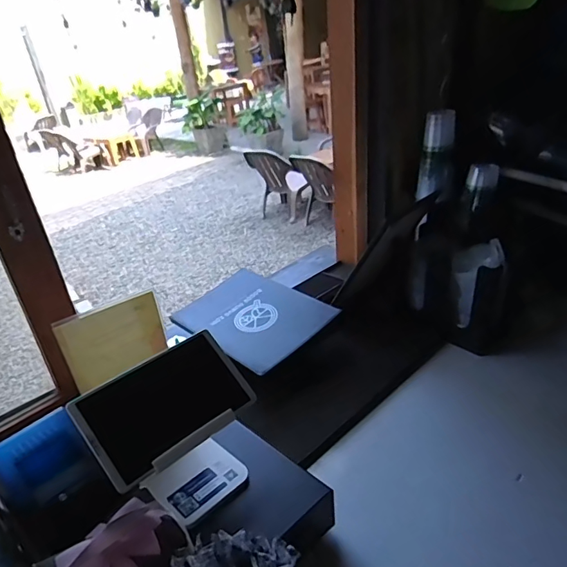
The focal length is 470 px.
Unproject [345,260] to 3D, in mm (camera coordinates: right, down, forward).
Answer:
(158, -55, 1243)

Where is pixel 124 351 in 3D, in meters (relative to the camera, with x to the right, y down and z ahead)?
(-0.238, 0.102, 0.680)

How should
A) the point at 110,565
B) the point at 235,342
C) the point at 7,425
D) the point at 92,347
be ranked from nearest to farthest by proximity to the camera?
the point at 110,565
the point at 92,347
the point at 7,425
the point at 235,342

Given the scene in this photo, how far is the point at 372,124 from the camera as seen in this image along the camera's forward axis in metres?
1.093

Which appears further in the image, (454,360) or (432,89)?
(432,89)

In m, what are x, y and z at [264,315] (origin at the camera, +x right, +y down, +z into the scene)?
(-0.042, 0.070, 1.007)

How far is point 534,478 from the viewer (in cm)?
69.5

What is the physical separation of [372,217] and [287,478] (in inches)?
28.66

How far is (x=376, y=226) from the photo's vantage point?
1177 millimetres

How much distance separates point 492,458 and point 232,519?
0.422 m

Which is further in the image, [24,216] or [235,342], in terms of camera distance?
[235,342]

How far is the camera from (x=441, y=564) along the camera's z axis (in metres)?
0.631

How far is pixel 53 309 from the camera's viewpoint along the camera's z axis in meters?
0.740

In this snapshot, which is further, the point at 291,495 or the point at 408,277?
the point at 408,277

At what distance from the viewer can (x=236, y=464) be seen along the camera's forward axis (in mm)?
631

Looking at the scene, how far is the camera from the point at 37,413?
770 millimetres

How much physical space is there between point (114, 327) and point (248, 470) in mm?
282

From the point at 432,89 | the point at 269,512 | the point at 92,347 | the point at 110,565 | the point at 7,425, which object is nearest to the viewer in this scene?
the point at 110,565

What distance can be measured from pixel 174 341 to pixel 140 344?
0.187 m

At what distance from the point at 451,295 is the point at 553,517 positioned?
44.3 cm

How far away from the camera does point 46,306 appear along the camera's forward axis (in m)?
0.730

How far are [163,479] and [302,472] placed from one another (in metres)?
0.189

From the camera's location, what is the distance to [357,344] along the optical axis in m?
1.019
